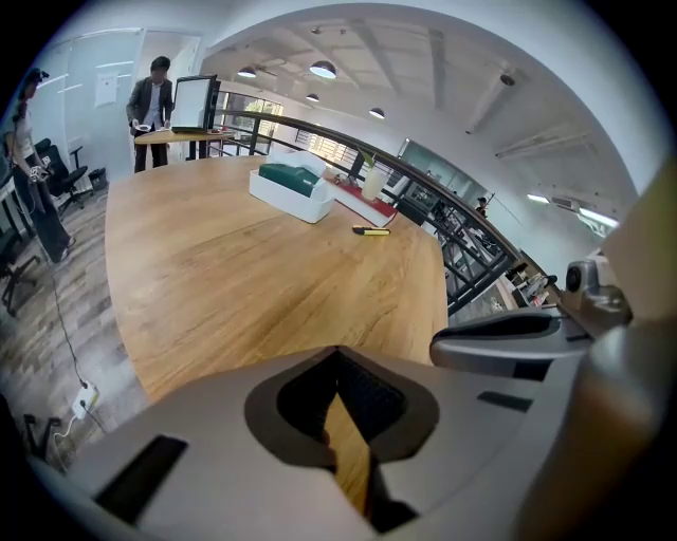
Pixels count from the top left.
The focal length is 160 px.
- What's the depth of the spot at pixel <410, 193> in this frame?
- 545.4 cm.
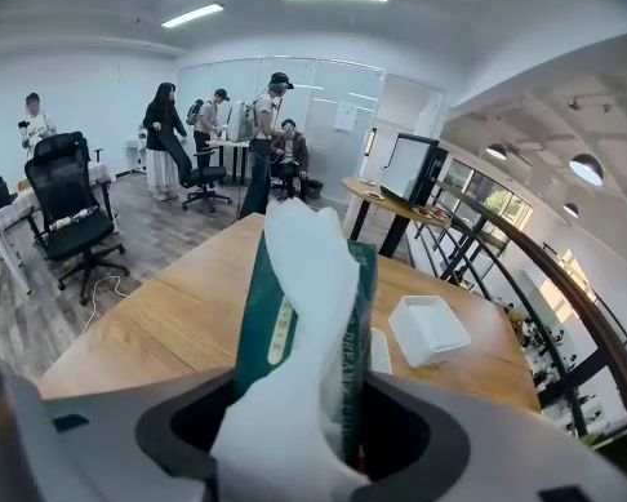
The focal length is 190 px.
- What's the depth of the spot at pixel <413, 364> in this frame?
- 29.6 cm.
